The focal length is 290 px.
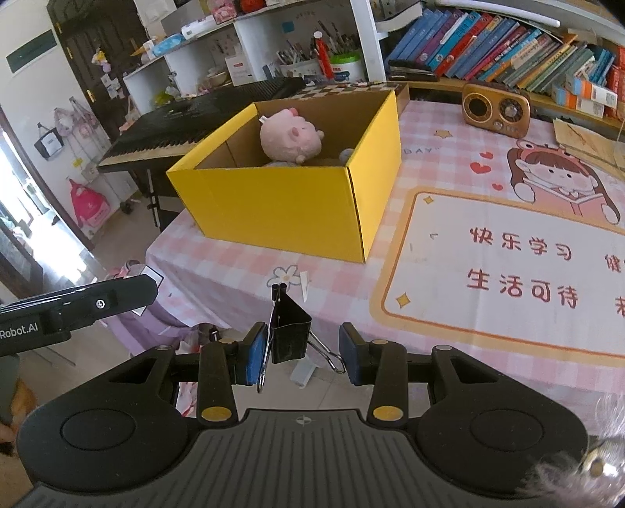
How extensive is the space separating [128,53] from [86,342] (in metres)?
1.775

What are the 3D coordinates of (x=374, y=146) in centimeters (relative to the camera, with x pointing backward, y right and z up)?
(-27.9, 7.6, 11.7)

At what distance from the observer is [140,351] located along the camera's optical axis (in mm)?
952

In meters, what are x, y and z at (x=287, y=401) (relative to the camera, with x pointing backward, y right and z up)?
(-0.924, -0.048, -0.489)

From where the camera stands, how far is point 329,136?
432mm

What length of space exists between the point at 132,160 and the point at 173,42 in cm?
52.3

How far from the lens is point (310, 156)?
0.392 m

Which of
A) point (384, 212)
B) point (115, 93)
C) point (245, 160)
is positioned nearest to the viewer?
point (384, 212)

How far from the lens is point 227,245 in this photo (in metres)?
0.387

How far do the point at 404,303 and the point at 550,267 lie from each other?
0.179 m

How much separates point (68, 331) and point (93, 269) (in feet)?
7.709

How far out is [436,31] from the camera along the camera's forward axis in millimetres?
489

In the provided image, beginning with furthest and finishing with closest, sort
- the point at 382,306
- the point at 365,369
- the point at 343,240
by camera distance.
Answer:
the point at 343,240, the point at 382,306, the point at 365,369

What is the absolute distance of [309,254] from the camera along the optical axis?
334 millimetres

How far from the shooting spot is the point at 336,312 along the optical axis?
277 mm

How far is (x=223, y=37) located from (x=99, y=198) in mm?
1791

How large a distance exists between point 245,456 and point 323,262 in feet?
0.934

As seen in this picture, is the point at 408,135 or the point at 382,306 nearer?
the point at 382,306

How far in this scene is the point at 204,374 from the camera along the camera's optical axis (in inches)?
2.87

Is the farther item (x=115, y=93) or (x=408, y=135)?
(x=115, y=93)

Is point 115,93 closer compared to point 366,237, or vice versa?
point 366,237

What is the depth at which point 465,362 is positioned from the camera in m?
0.075

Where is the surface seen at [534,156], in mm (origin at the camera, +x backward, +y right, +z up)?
(-356, 399, 176)
